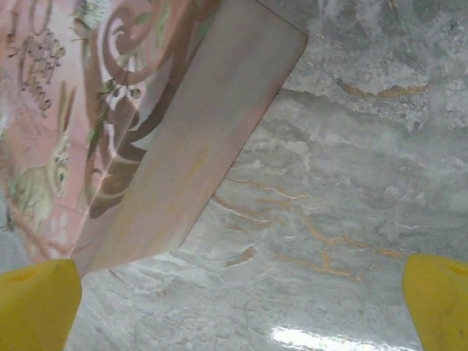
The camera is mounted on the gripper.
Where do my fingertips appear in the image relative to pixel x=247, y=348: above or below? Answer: above
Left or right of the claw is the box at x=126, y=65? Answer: left
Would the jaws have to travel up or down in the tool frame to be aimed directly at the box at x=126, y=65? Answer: up
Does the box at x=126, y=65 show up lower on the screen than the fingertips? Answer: no
